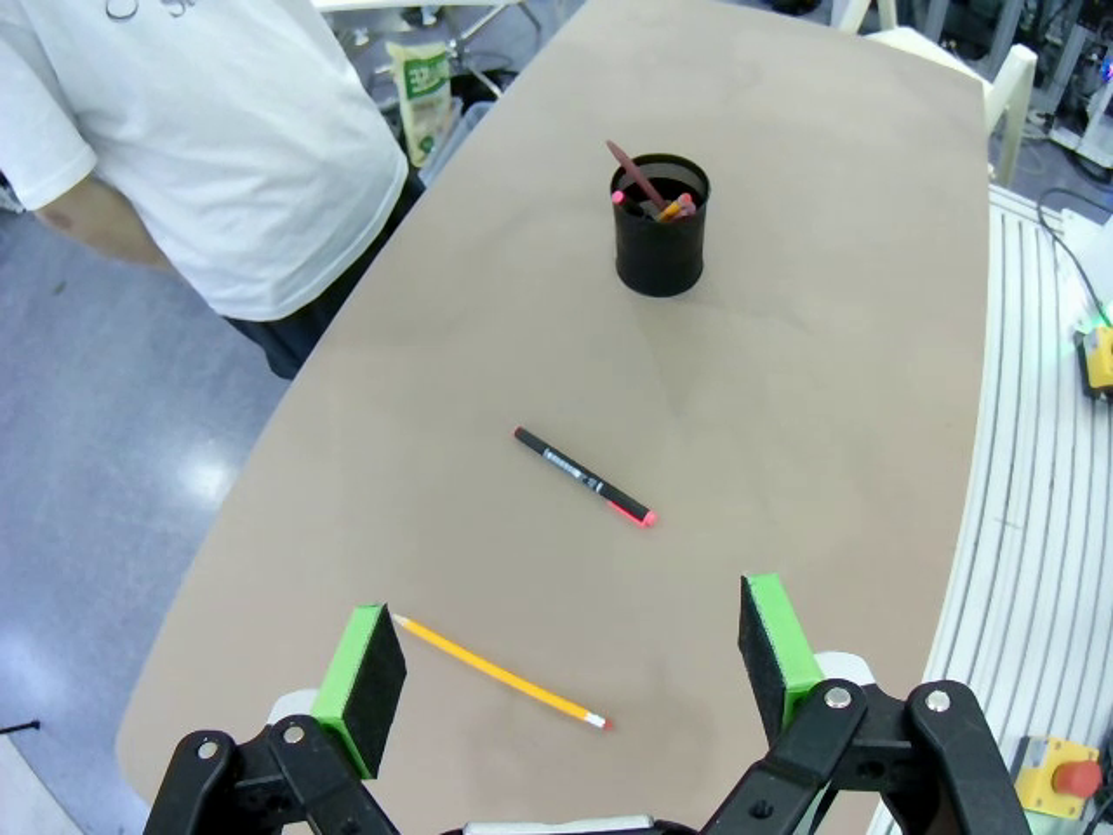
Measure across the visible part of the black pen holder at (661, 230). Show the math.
Actual size ≈ 7.2 cm
Edges: (616, 225), (703, 225)
Apparent size = 703 - 616 = 87 px
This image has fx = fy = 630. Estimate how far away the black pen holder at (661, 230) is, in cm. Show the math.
Depth = focal length · actual size / apparent size = 630 · 7.2 / 87 = 52.1 cm
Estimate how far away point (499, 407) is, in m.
0.534
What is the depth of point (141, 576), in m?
1.548
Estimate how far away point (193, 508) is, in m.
1.618
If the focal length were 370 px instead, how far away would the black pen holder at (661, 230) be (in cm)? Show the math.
Depth = focal length · actual size / apparent size = 370 · 7.2 / 87 = 30.6 cm
